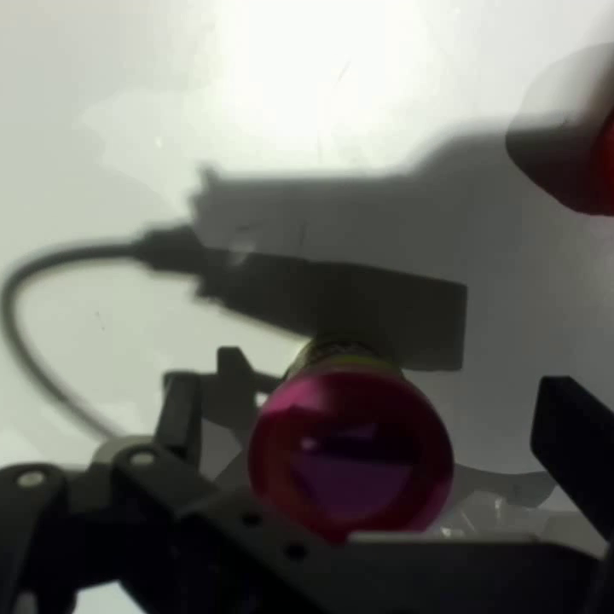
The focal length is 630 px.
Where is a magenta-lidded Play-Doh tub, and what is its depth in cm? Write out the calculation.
Location: (349, 442)
Edge pixels: (273, 394), (441, 508)
Span in the image = sqrt((441 - 273)**2 + (508 - 394)**2) = 203 px
Actual span ~ 5.0 cm
Distance = focal length * actual span / span in the image = 630 * 5.0 / 203 = 15.5 cm
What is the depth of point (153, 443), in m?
0.120
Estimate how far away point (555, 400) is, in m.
0.148
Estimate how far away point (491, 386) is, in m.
0.201
